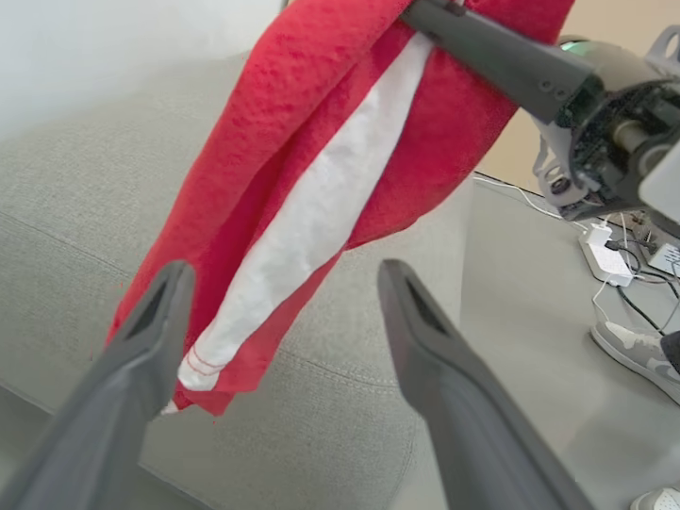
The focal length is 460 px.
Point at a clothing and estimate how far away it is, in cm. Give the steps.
Pixel: (359, 126)
Edge pixels: (256, 43), (425, 212)
Span in the image = √((425 − 256)² + (212 − 43)²) = 239 px
Real span ≈ 10.3 cm
Depth = focal length × real span / span in the image = 460 × 10.3 / 239 = 19.8 cm
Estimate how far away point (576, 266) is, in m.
1.202
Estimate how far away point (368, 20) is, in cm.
17.2
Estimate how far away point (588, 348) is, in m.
0.946
